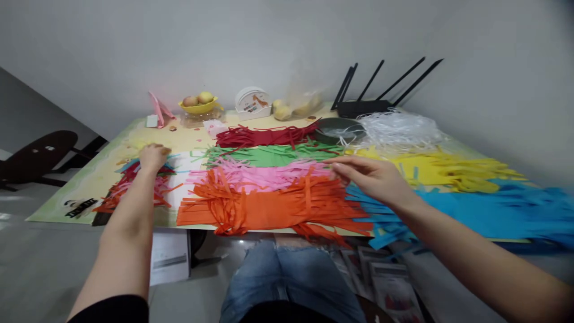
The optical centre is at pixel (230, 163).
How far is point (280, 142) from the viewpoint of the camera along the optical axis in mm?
572

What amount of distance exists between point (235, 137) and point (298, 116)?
0.328 meters

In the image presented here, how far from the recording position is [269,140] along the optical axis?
591 millimetres

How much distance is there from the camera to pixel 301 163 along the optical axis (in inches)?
17.93

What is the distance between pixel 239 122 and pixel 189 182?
0.484 meters

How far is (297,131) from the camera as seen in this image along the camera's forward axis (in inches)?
23.22

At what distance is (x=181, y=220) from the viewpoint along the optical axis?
405 millimetres

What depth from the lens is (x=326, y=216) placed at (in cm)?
34.7

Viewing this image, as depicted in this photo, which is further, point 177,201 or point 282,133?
point 282,133

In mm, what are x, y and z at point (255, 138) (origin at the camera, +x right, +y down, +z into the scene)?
(108, -140, 615)

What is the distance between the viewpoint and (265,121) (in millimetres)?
715

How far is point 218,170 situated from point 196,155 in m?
0.185

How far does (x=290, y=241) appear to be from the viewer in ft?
1.508

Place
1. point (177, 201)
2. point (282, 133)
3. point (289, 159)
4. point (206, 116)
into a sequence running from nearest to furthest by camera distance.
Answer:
point (177, 201) < point (289, 159) < point (282, 133) < point (206, 116)

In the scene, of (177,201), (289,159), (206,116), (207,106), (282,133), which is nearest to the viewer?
(177,201)

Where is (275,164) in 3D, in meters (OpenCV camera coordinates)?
(0.154, 0.007, 0.490)

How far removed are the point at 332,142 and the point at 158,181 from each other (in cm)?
64.8

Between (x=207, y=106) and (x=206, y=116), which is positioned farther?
(x=206, y=116)

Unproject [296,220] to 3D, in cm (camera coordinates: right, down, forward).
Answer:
(15.7, 18.3, 34.2)

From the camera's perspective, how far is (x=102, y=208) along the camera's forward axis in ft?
1.471

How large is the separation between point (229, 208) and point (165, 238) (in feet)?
1.550

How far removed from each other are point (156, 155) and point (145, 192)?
17.5cm
